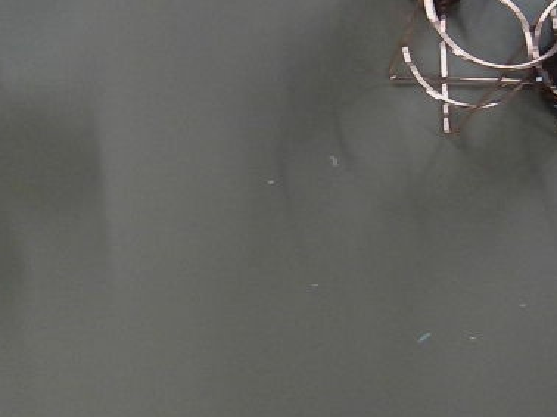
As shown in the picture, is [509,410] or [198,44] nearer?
[509,410]

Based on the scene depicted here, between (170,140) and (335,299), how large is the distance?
0.512 feet

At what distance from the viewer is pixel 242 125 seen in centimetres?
48.1

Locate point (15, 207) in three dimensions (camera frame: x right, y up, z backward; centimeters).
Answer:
(-17.0, 0.1, -46.4)

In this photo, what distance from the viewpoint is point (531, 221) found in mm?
473

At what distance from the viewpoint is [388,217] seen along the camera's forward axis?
0.471m

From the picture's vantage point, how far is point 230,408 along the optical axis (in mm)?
440

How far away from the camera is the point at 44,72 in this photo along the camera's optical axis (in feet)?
1.588

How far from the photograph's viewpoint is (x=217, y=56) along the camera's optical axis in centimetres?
49.2

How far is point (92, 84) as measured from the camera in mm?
484

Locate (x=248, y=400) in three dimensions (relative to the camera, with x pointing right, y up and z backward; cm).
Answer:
(-1.9, -12.3, -44.1)

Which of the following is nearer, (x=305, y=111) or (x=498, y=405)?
(x=498, y=405)

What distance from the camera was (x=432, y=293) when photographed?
460mm

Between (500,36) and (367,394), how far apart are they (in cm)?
28.0

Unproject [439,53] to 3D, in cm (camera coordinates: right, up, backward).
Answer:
(11.9, 11.4, -49.8)

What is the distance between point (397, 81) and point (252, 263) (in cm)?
16.8

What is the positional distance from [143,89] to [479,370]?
299mm

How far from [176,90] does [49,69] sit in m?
0.086

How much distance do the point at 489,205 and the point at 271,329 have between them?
176 millimetres

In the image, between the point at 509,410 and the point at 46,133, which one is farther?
the point at 46,133

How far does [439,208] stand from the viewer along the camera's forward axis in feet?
1.552
